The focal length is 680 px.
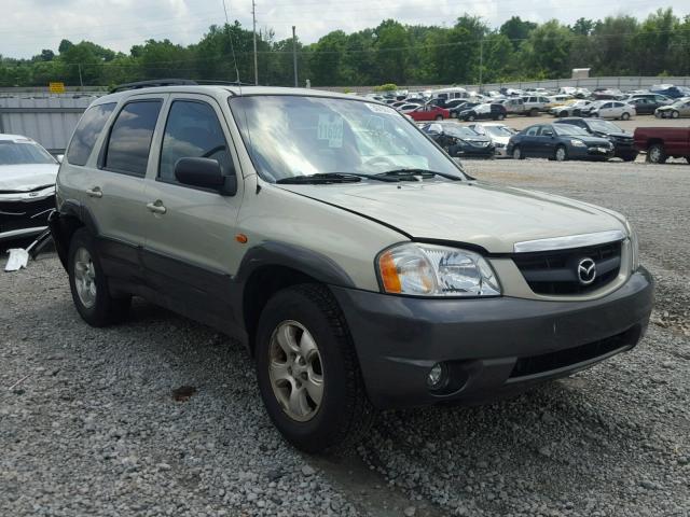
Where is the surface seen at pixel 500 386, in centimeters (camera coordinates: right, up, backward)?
(68, -56, -297)

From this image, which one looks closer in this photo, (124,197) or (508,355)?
(508,355)

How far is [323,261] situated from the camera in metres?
3.15

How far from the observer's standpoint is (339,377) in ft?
10.1

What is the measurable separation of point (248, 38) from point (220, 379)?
36335 mm

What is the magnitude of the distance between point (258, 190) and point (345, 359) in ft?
3.69

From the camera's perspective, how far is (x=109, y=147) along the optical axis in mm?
5207

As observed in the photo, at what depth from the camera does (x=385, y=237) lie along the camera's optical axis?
3.01 meters

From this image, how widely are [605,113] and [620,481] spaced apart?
52.6 meters

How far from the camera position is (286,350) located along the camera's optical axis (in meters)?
3.42

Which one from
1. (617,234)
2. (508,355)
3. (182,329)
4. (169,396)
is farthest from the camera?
(182,329)

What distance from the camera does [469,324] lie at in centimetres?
285

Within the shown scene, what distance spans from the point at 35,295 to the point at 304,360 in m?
4.54

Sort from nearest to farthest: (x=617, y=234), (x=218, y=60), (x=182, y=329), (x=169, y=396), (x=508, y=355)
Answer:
1. (x=508, y=355)
2. (x=617, y=234)
3. (x=169, y=396)
4. (x=182, y=329)
5. (x=218, y=60)

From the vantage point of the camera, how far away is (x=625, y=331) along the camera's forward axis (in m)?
3.42

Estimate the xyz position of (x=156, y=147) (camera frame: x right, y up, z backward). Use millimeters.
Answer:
(-1268, 752, -4594)

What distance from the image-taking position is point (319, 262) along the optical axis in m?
3.16

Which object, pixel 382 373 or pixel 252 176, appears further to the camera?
pixel 252 176

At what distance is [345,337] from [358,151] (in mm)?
1545

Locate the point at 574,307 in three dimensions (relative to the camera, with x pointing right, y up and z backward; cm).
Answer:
(103, -22, -307)

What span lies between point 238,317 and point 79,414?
1114 mm

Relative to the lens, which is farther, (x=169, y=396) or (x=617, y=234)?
(x=169, y=396)

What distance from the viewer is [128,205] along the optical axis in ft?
15.5
